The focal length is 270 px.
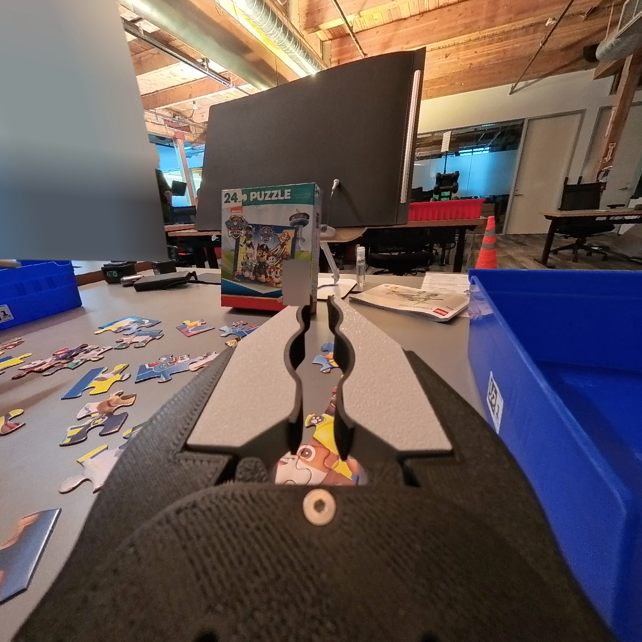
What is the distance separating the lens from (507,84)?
4940 mm

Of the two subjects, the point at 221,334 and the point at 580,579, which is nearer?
the point at 580,579

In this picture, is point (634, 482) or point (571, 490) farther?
point (634, 482)

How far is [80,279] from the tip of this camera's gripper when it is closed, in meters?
0.97

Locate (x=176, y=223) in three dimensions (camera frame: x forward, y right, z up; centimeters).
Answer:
(316.5, -169.6, 114.9)

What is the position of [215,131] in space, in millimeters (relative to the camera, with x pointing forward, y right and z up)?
(601, -236, 423)

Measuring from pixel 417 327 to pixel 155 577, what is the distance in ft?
1.34

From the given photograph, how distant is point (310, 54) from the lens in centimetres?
354.4

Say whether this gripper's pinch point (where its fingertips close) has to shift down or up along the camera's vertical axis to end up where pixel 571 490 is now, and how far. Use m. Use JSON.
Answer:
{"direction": "down", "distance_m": 0.073}

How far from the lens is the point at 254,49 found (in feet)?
11.88

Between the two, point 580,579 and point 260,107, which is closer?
point 580,579

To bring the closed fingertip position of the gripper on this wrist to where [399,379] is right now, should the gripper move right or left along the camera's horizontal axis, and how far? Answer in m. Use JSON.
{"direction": "right", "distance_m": 0.024}

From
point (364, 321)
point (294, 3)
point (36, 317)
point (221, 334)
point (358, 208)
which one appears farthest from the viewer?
point (294, 3)

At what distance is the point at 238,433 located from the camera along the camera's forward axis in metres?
0.07

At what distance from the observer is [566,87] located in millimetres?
4839

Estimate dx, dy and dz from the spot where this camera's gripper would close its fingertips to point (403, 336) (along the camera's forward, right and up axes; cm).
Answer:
(23.2, 11.7, -3.7)

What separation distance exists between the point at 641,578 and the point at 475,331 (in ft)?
0.75

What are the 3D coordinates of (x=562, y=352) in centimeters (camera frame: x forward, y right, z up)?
(30.0, 26.9, -3.5)

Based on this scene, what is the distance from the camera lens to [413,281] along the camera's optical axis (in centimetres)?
65.1

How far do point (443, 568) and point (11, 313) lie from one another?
0.75m

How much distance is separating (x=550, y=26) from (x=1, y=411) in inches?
278.24

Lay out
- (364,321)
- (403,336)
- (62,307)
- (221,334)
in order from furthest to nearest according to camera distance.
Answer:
(62,307) > (221,334) > (403,336) > (364,321)

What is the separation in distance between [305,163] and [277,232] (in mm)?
161

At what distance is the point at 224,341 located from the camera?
40.1cm

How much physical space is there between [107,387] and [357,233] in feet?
1.38

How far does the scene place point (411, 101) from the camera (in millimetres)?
434

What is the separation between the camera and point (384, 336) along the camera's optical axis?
0.333 feet
